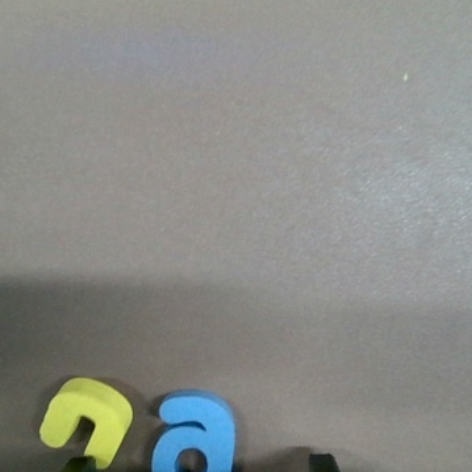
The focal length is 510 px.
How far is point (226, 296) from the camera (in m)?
0.156
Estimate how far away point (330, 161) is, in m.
0.154
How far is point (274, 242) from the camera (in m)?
0.155
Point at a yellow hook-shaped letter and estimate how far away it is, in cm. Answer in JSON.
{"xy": [82, 397], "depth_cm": 14.8}
